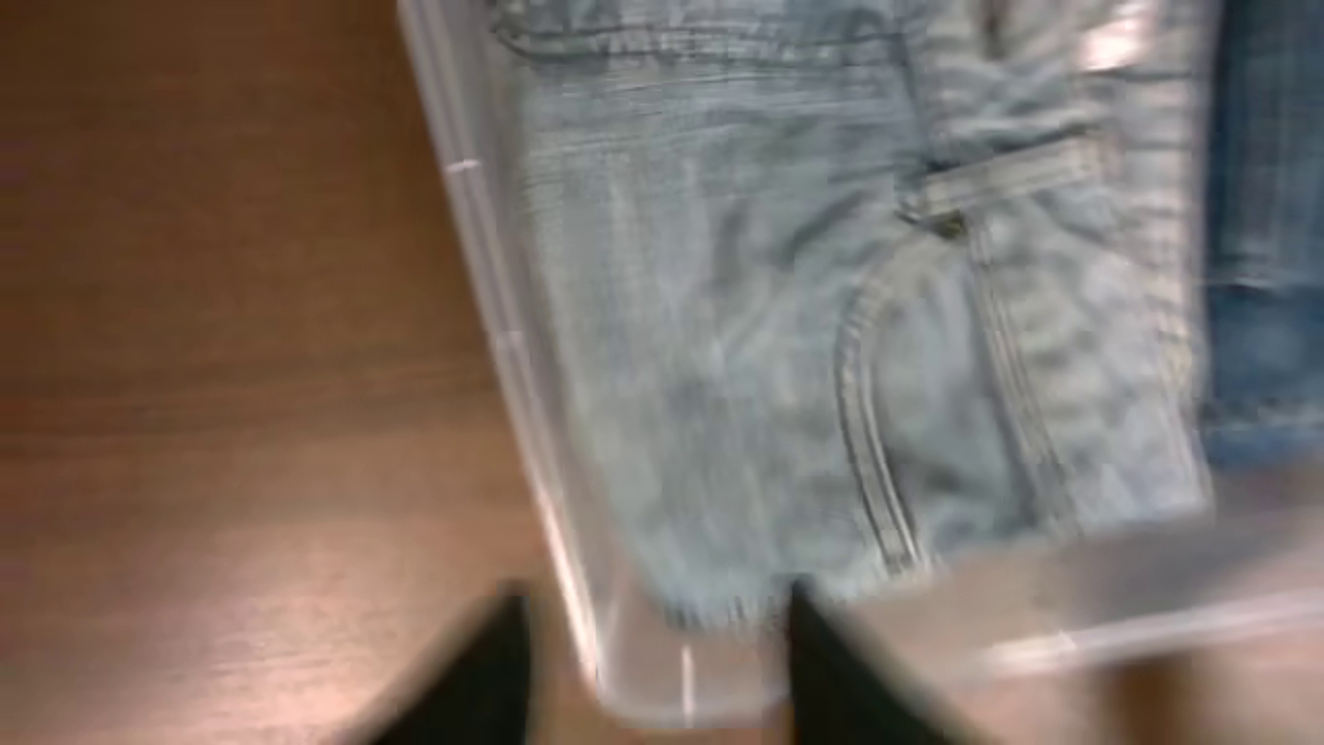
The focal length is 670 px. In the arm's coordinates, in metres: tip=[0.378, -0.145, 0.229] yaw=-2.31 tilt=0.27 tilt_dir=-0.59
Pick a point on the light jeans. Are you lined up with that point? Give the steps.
Light jeans: pixel (766, 311)
Going straight down, the gripper lands at: (676, 404)
Gap right in the image ≈ 0.027 m
Gap up in the image ≈ 0.031 m
Image right, in the arm's axes = (cos(yaw), sin(yaw)) = (cos(-2.31), sin(-2.31)) = (-0.674, -0.739)
Image up, in the arm's axes = (-sin(yaw), cos(yaw)) = (0.739, -0.674)
Move = gap right × image right + gap up × image up = 0.027 × (-0.674, -0.739) + 0.031 × (0.739, -0.674) = (0.005, -0.041) m
Target = tip + move = (0.378, -0.145) + (0.005, -0.041) = (0.383, -0.186) m
Distance to move = √(0.005² + (-0.041)²) = 0.041 m
Lined up (within 0.02 m)? 0.041 ≥ 0.02, so no
